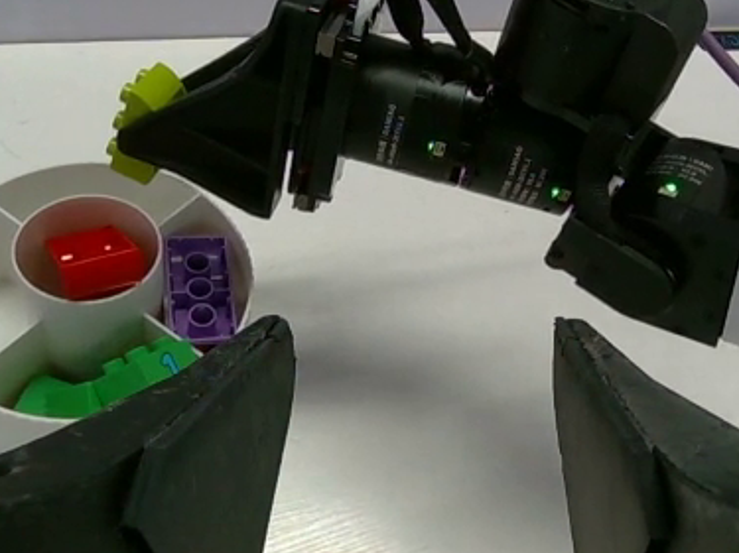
Input: The spot at (432, 390) is further than the spot at (34, 489) by how much?
A: 812 millimeters
B: 417 millimeters
C: 1581 millimeters
D: 3076 millimeters
Output: B
Input: Say the depth of the spot at (454, 491).
A: 453 millimeters
B: 747 millimeters
Output: A
Input: Compute the norm of the vector from the spot at (12, 428) to the spot at (34, 489).
A: 305 millimeters
B: 144 millimeters
Output: A
Input: Tell me if the spot at (406, 215) is farther away than the spot at (397, 388).
A: Yes
B: No
Output: A
Input: The spot at (67, 24) closer than 500 millimeters to the lens?
A: No
B: Yes
Output: A
Input: Let me know the depth of the spot at (12, 428).
A: 223 millimeters
B: 92 millimeters
C: 143 millimeters
D: 347 millimeters
Output: D
